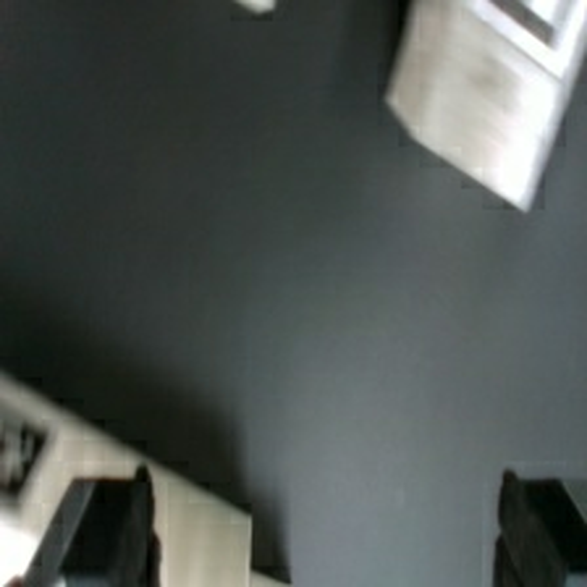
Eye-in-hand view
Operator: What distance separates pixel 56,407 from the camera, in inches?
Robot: 5.7 inches.
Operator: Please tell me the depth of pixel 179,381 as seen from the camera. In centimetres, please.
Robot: 14.4 centimetres.
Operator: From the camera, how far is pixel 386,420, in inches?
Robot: 5.9 inches.
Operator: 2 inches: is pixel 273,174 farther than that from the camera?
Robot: Yes.
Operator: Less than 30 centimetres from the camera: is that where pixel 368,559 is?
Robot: Yes.
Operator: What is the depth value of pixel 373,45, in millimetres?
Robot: 122 millimetres.
